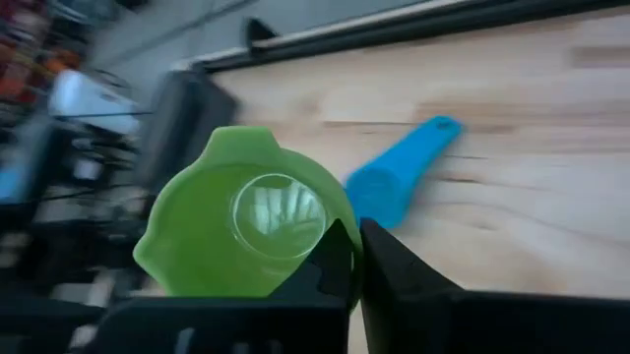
### how far in front of the tool tip is the green cup at (x=246, y=216), along the approach
Around 18 mm to go.

### Does the green cup at (x=246, y=216) appear on the left or right relative to the tool tip?
Left, I think.

